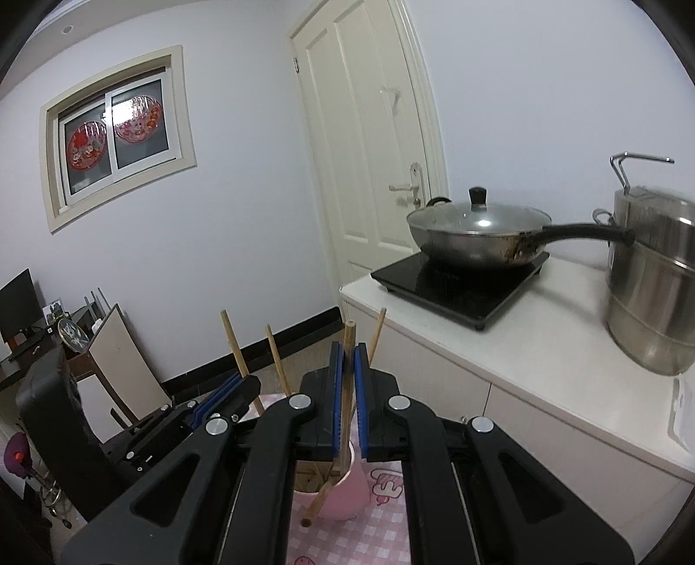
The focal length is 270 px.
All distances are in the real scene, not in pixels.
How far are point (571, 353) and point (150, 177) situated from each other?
1770mm

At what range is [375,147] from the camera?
1032 millimetres

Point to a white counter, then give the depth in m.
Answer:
(543, 347), 0.314 m

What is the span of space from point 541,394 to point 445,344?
17.0 centimetres

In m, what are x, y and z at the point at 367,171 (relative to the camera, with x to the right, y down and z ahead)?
(0.100, -0.507, 1.141)

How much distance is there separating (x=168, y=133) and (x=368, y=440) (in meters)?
1.751

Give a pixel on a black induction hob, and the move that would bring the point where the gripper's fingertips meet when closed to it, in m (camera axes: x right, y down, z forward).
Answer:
(455, 286), offset (0.200, -0.031, 0.332)

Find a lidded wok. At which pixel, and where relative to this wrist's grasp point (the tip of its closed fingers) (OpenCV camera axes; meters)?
[474,235], offset (0.204, -0.113, 0.261)

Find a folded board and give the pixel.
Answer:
(117, 347)

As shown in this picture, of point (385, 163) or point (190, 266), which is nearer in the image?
point (385, 163)

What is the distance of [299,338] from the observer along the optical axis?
1849 millimetres

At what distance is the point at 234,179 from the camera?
53.63 inches

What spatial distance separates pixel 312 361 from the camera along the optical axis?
1.599 meters

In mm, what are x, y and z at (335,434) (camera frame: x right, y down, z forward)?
(-3, 44, 69)

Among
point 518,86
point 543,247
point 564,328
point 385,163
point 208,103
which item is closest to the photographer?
point 564,328

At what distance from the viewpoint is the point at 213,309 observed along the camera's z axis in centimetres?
149.2

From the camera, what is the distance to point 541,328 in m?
0.352

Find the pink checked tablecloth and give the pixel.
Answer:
(391, 521)

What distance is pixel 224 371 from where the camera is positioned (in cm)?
159.3

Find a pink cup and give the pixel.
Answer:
[344, 496]

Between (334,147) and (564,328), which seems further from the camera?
(334,147)

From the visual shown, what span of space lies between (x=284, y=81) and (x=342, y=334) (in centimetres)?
172.8

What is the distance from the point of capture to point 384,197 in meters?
1.115
